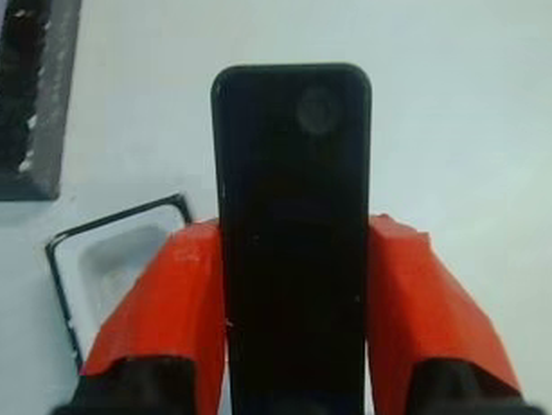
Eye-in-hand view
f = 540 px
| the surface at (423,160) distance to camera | 22.2 cm |
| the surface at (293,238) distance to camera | 11.2 cm |
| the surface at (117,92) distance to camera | 23.4 cm |
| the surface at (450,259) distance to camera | 20.3 cm |
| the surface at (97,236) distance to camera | 18.4 cm |
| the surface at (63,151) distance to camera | 22.1 cm |
